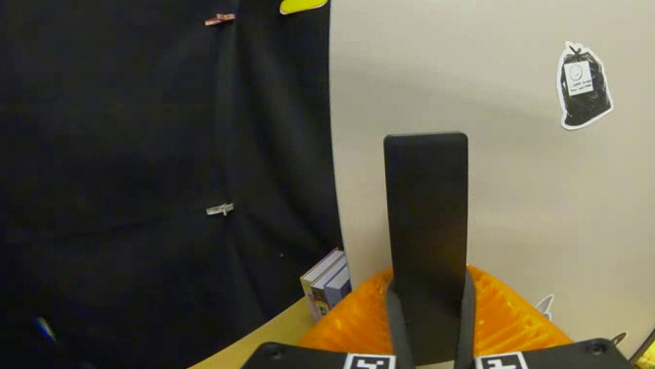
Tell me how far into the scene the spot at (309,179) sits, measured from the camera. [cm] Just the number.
92.3
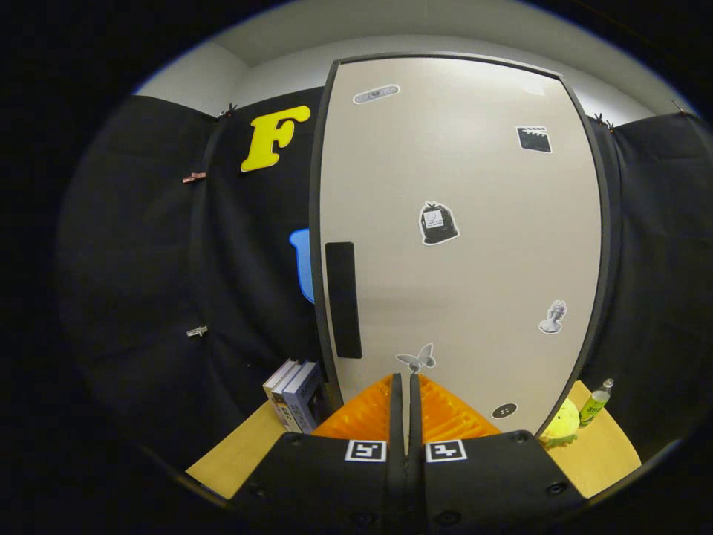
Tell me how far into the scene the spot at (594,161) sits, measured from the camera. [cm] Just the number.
16.3
